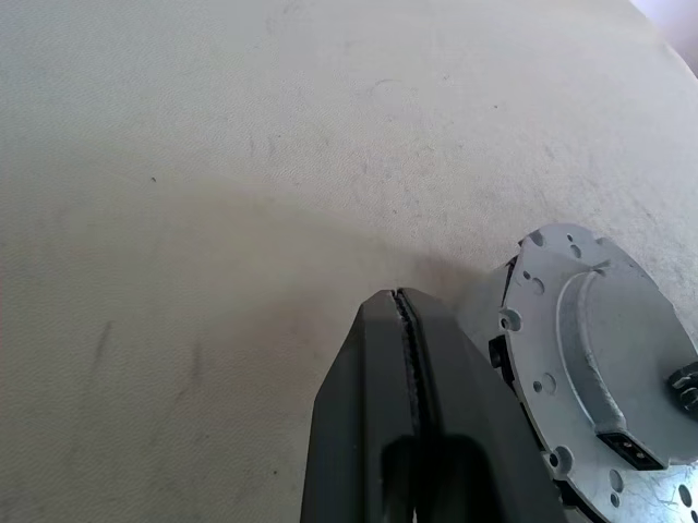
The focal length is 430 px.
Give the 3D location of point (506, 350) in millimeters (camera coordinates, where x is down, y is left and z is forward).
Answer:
(21, -37, 103)

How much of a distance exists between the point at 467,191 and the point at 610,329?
9.1 cm

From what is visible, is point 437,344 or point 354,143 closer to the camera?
point 437,344

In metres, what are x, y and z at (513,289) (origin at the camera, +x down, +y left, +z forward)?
(0.007, -0.041, 0.110)

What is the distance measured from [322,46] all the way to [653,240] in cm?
19.6

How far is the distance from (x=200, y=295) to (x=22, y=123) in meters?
0.07

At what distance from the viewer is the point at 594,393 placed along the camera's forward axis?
0.10 metres

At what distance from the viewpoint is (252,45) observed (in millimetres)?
180

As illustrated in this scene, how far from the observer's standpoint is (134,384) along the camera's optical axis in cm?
9.8

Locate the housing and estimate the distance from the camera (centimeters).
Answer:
(588, 360), 10.2 centimeters

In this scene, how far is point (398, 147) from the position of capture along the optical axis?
0.18 metres

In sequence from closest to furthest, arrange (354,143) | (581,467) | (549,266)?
(581,467), (549,266), (354,143)

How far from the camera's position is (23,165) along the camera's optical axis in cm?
11.7

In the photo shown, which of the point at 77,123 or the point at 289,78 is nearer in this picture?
the point at 77,123

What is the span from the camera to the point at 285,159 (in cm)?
15.5

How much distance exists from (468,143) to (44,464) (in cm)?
19.7

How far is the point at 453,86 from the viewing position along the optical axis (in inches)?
9.03

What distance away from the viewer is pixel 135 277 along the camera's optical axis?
0.366 feet
